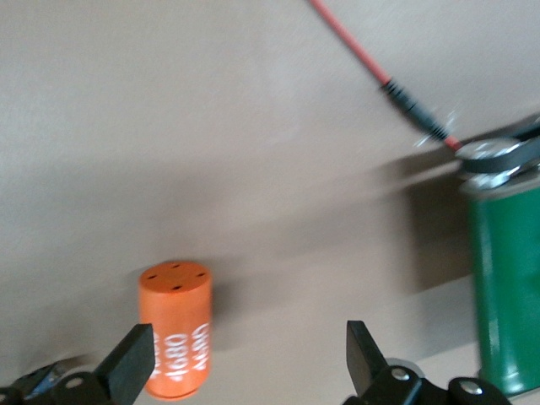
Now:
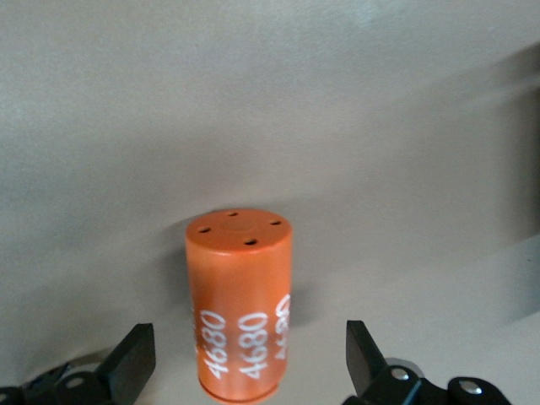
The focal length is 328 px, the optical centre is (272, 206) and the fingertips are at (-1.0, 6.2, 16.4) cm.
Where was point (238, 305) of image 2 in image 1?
[167, 328]
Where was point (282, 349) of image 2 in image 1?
[200, 362]
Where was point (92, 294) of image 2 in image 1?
[77, 314]
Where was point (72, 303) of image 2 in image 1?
[63, 319]
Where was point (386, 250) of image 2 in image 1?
[294, 296]
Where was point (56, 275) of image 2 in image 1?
[54, 299]
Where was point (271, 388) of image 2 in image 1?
[190, 390]
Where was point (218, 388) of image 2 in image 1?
[155, 386]
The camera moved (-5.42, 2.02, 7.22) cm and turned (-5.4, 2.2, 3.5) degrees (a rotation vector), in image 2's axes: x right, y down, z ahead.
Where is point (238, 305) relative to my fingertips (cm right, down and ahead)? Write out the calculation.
Same point in image 1: (167, 328)
Lens distortion: small
Without the rotation = (167, 328) rotated by (5.4, -2.2, -3.5) degrees = (163, 302)
Parallax in x = 163 - 238 = -75 px
Pixels from centre = 163 - 272 = -109 px
Depth = (focal length * move right - pixels from centre * move ahead) / parallax = (328 * (-5.42) - (-109) * 7.22) / (-75) = (-1777.76 - (-786.98)) / (-75) = -990.78 / (-75) = 13.2 cm
Right of the camera = (x - centre x) * depth / focal length = (238 - 272) * 13.2 / 328 = -1.4 cm
Down from the camera = (y - centre y) * depth / focal length = (305 - 206) * 13.2 / 328 = 4.0 cm
From the fingertips = (right, down, depth) - fingertips = (-1.4, 4.0, 13.2) - (-1.0, 6.2, 16.4) = (-0.4, -2.2, -3.2) cm
Is that point where the fingertips would close? no
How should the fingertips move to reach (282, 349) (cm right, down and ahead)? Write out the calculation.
Same point in image 1: (200, 362)
Lens distortion: small
Without the rotation = (200, 362) rotated by (5.4, -2.2, -3.5) degrees = (198, 331)
Parallax in x = 198 - 282 = -84 px
Pixels from centre = 198 - 272 = -74 px
Depth = (focal length * move right - pixels from centre * move ahead) / parallax = (328 * (-5.42) - (-74) * 7.22) / (-84) = (-1777.76 - (-534.28)) / (-84) = -1243.48 / (-84) = 14.8 cm
Right of the camera = (x - centre x) * depth / focal length = (282 - 272) * 14.8 / 328 = 0.5 cm
Down from the camera = (y - centre y) * depth / focal length = (349 - 206) * 14.8 / 328 = 6.5 cm
From the fingertips = (right, down, depth) - fingertips = (0.5, 6.5, 14.8) - (-1.0, 6.2, 16.4) = (1.5, 0.3, -1.6) cm
Is that point where the fingertips would close? yes
